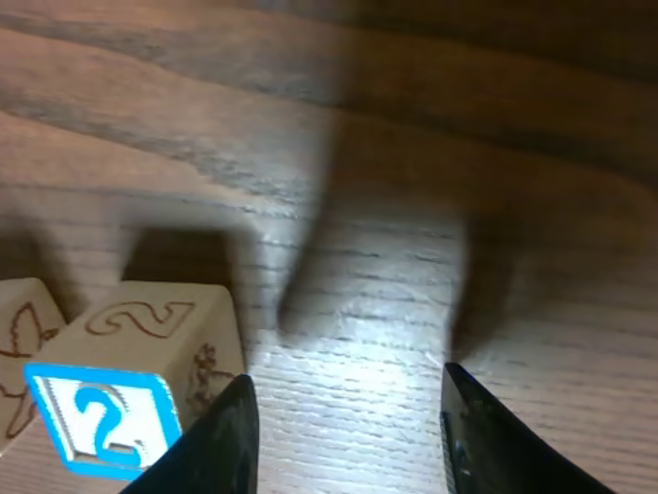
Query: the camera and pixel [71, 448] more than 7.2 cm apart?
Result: Yes
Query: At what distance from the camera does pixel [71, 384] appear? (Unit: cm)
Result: Its depth is about 8.2 cm.
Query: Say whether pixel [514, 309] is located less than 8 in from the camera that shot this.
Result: Yes
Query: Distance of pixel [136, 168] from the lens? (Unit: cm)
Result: Roughly 9.4 cm from the viewpoint.
